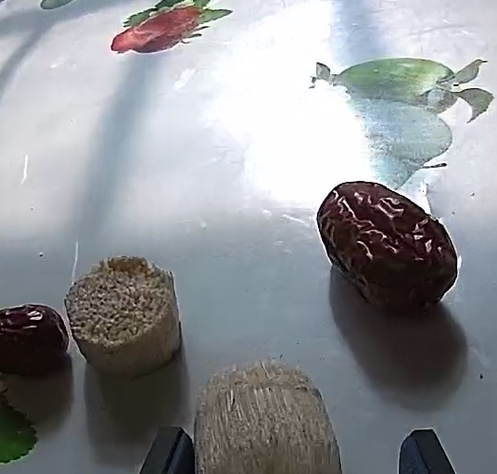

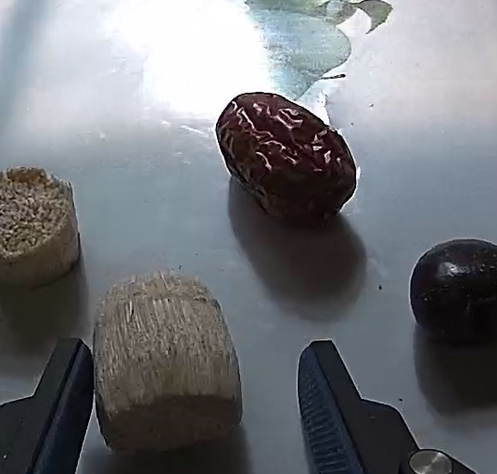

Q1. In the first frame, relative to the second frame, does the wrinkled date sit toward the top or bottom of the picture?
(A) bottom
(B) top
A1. A

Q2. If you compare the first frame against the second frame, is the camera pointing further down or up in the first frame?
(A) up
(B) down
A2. A

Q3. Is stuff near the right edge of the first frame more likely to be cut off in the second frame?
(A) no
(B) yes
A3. A

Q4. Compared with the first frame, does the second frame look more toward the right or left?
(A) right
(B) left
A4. A

